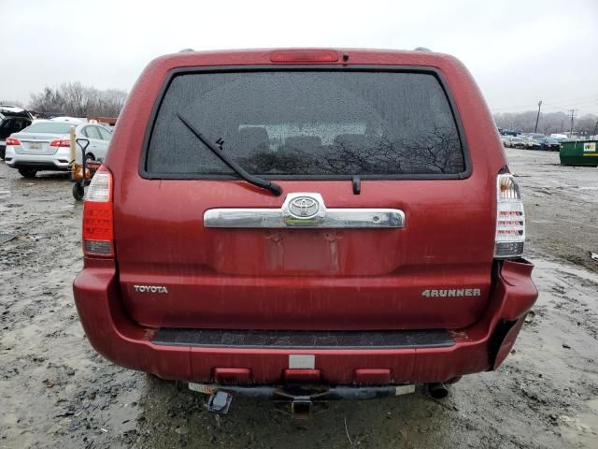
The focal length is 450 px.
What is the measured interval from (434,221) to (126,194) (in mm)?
1400

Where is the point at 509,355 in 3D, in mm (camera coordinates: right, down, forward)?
(1679, 1046, 3604)

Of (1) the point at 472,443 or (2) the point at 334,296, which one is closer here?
(2) the point at 334,296

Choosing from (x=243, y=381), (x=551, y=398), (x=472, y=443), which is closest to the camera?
(x=243, y=381)

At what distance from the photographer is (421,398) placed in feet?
9.87

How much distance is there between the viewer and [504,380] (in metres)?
3.26

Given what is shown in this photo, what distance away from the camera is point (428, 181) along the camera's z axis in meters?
2.05

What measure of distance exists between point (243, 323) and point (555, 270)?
17.1 ft

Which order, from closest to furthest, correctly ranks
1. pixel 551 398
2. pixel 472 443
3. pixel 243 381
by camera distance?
pixel 243 381
pixel 472 443
pixel 551 398

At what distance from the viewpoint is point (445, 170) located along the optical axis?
6.88 feet

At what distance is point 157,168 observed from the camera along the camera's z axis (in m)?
2.11

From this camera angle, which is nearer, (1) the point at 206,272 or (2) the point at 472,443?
(1) the point at 206,272

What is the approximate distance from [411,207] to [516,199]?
0.52 metres

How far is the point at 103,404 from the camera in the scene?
2896 mm

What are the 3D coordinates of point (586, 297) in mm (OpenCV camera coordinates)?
(3132, 800, 4930)

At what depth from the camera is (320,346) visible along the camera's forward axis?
2004 millimetres

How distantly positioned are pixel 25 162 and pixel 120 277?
43.8 ft

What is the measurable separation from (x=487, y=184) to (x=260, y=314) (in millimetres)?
1201

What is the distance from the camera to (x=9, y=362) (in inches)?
132

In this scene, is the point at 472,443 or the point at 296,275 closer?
the point at 296,275

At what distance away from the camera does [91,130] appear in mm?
13844

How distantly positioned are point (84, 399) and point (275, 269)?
1824 mm

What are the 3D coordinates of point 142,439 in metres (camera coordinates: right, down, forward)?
(-0.89, 1.22, 2.57)
